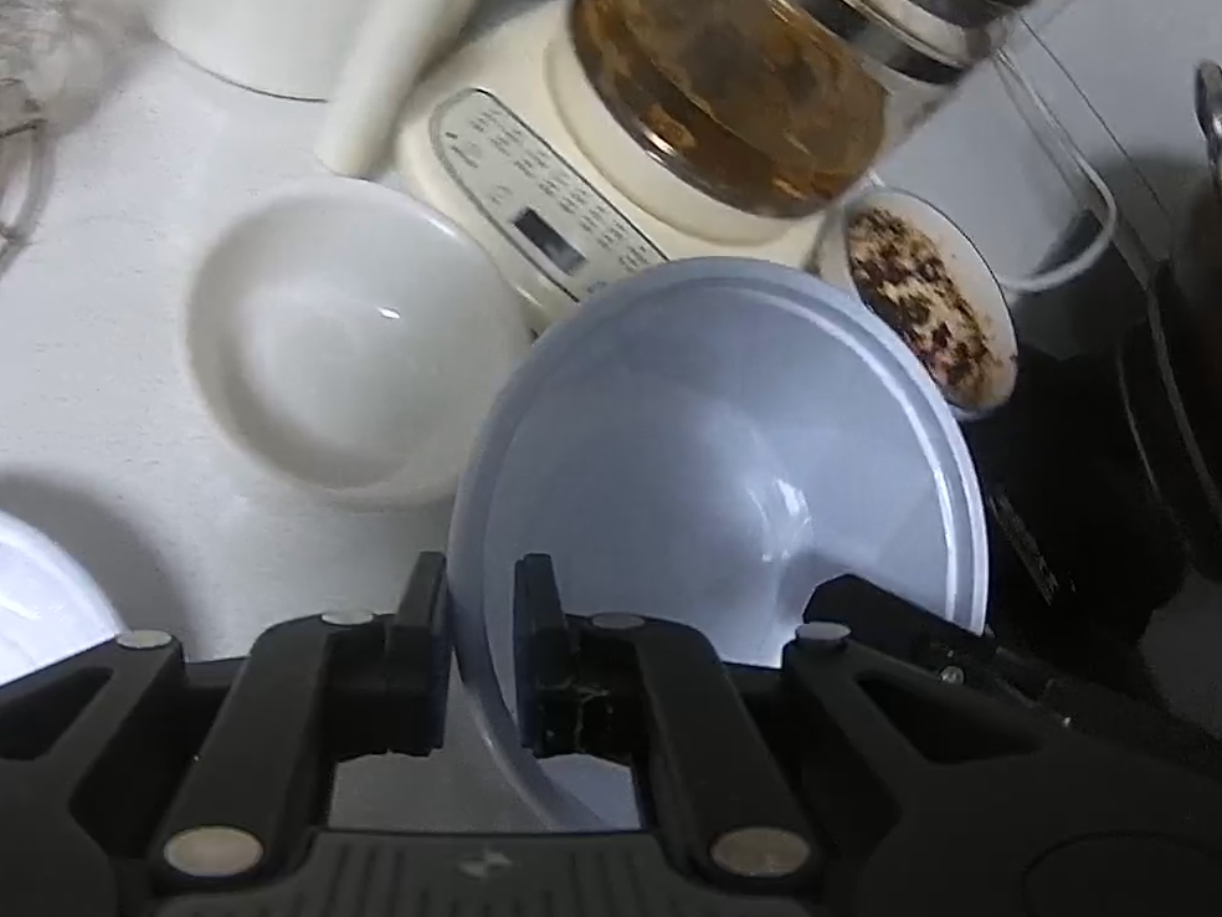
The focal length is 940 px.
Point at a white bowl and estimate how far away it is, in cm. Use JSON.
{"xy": [357, 339], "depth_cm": 35.7}
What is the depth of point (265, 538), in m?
0.307
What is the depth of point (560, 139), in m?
0.399
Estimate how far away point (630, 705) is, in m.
0.102
